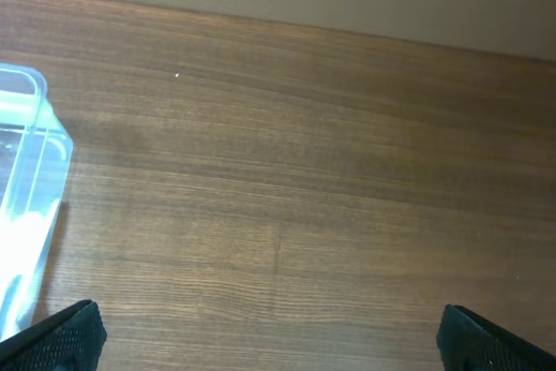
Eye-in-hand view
The gap from the gripper tips to the container @ (0, 141) is around 40.0 cm.
